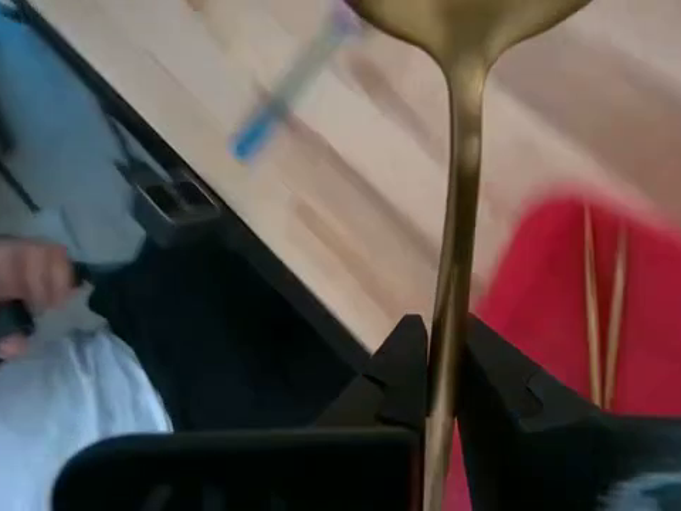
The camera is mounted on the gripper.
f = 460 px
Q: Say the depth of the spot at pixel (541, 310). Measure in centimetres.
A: 24.4 centimetres.
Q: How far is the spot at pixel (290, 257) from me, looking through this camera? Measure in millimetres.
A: 345 millimetres.
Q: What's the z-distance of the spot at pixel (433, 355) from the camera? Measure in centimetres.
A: 8.6 centimetres.
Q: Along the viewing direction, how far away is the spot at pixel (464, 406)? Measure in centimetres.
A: 7.9 centimetres.
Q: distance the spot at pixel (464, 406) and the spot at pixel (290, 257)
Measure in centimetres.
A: 27.4 centimetres.
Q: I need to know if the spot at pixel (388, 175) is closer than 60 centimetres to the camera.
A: Yes.
